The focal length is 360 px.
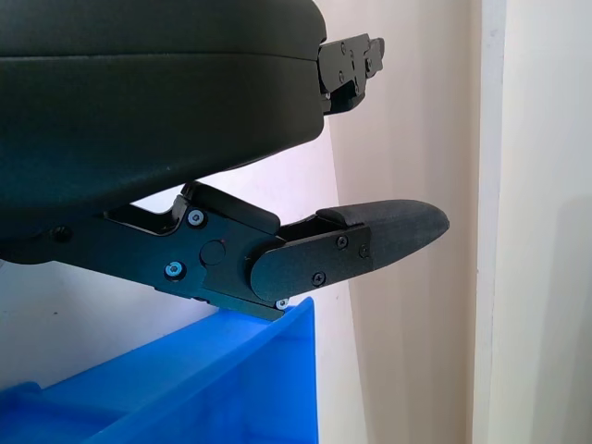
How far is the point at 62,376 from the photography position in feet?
0.516

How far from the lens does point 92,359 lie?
6.68 inches

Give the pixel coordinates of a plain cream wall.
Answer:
(536,222)
